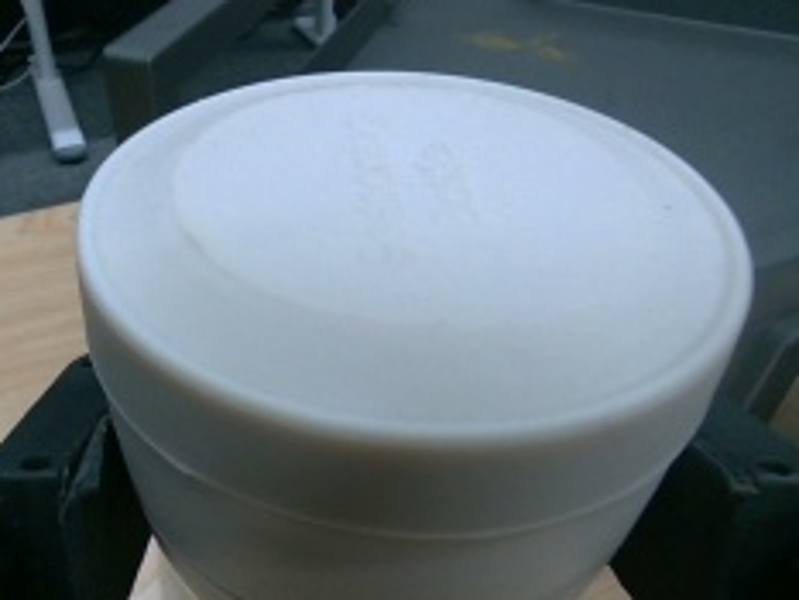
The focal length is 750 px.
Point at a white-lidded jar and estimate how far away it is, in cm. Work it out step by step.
Location: (413, 269)
Endpoints: (107, 391), (724, 356)
Size in the image = √((724 − 107)² + (391 − 356)²) = 618 px
Real size ≈ 5.3 cm
Depth = focal length × real size ÷ size in the image = 750 × 5.3 ÷ 618 = 6.4 cm
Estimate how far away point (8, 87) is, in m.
1.686
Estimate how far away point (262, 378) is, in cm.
5.7
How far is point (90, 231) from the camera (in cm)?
6.9
